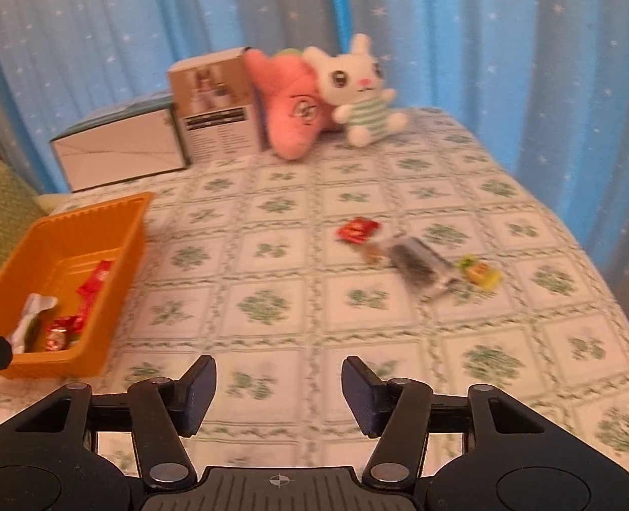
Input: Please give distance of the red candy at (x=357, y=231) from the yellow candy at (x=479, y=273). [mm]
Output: 145 millimetres
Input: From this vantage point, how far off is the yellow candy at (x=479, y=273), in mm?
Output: 352 millimetres
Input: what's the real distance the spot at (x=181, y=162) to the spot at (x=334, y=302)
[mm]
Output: 437 millimetres
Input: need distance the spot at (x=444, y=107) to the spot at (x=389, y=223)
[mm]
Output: 523 millimetres
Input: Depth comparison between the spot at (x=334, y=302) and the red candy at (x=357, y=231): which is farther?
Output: the red candy at (x=357, y=231)
